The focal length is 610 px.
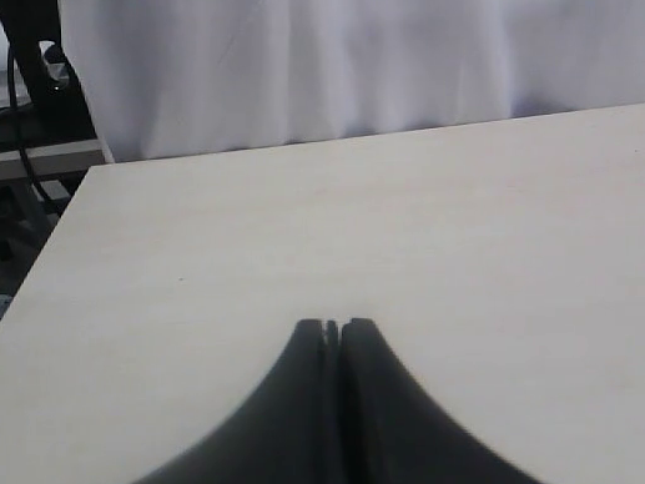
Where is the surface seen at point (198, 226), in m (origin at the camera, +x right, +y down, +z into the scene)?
(-0.114, -0.014, 0.570)

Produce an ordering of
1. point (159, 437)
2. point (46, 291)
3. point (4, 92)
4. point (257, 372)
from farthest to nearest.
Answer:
1. point (4, 92)
2. point (46, 291)
3. point (257, 372)
4. point (159, 437)

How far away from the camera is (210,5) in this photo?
610 millimetres

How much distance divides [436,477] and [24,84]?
1.05 meters

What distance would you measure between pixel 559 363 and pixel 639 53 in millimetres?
454

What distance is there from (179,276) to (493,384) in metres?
0.27

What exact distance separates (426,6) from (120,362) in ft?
1.45

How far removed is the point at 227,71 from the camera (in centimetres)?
64.7

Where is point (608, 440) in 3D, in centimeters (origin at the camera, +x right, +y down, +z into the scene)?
(15.3, 10.6, 32.9)

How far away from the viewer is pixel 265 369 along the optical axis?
405mm

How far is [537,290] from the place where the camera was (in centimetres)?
43.8

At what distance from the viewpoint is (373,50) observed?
63.6 centimetres

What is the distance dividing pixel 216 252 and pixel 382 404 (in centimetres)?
45.5

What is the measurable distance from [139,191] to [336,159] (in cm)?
20.7

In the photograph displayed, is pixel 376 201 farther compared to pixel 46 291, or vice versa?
pixel 376 201

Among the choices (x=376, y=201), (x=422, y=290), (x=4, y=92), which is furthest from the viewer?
(x=4, y=92)

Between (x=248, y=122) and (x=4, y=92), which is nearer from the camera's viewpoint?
(x=248, y=122)

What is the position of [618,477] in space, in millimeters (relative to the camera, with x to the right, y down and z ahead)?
(149, 119, 311)

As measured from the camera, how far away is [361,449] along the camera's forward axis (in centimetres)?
7.7

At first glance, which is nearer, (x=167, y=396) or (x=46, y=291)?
(x=167, y=396)

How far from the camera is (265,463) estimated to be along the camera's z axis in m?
0.07

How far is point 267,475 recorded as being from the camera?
0.06 metres

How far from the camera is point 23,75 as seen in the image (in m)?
0.94
